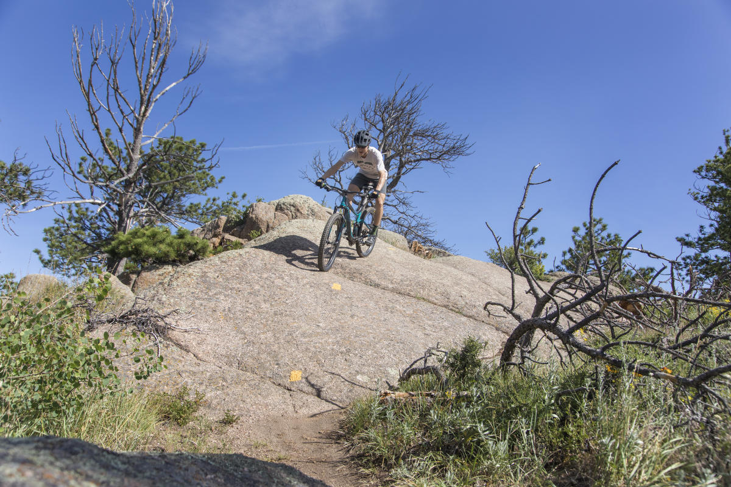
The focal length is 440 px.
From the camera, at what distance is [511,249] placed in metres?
15.2

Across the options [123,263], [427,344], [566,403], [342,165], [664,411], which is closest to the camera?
[664,411]

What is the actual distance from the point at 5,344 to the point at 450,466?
3024 mm

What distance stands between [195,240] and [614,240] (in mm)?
14844

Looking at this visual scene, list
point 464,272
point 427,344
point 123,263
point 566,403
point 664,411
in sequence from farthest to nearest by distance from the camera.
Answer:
point 123,263
point 464,272
point 427,344
point 566,403
point 664,411

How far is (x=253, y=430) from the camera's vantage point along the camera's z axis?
13.6 ft

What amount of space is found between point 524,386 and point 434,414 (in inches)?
29.4

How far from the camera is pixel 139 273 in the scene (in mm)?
10086

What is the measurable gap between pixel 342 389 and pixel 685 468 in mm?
3385

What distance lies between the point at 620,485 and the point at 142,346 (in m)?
5.15

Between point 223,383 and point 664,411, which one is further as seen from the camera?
point 223,383

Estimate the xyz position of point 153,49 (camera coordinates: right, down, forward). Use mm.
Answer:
(-7535, -6908, 15562)

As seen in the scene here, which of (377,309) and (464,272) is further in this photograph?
(464,272)

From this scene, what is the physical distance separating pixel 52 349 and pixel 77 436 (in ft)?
2.08

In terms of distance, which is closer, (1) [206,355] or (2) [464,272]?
(1) [206,355]

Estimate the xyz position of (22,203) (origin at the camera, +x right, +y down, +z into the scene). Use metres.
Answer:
(-9.69, -1.14, 12.38)

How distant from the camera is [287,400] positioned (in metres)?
4.76

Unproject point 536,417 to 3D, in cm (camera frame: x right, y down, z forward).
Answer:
(118, 120, 303)

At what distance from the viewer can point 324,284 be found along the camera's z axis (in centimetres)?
767

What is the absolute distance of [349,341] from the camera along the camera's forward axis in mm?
5906

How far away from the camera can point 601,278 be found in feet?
9.43

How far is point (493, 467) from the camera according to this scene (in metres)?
2.79

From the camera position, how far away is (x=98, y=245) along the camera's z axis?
17.8 meters
